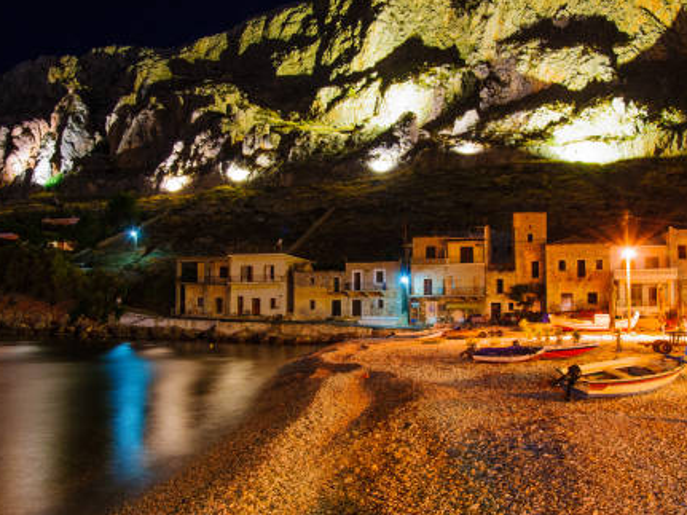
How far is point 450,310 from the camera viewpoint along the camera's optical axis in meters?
41.9

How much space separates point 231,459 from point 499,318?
29191 millimetres

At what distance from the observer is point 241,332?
4540 cm

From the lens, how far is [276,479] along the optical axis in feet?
40.1

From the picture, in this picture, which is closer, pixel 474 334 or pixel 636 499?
pixel 636 499

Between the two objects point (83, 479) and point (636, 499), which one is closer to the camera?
point (636, 499)

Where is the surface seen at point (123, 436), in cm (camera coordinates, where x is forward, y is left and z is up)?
(1967, 746, -605)

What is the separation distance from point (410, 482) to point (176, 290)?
44870 mm

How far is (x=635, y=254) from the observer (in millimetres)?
36899

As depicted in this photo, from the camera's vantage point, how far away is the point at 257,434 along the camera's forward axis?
1683 centimetres

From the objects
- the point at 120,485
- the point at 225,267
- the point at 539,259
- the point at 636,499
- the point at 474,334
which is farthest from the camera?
the point at 225,267

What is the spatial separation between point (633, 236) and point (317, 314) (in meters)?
25.0

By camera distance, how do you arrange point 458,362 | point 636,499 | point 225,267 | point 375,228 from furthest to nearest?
point 375,228 > point 225,267 > point 458,362 > point 636,499

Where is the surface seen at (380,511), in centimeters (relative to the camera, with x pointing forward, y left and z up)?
(1003, -63, -436)

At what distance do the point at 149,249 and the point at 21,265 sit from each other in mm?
14218

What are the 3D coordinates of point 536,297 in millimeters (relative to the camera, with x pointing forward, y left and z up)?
(39883, -13156, -2726)

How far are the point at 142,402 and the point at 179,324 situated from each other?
2411cm

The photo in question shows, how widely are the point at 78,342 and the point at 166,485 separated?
39256mm

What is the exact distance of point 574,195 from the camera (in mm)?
73088

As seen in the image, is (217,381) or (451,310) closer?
(217,381)

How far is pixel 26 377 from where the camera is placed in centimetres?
3249

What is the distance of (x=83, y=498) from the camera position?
1362cm

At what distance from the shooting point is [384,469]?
12.1 m
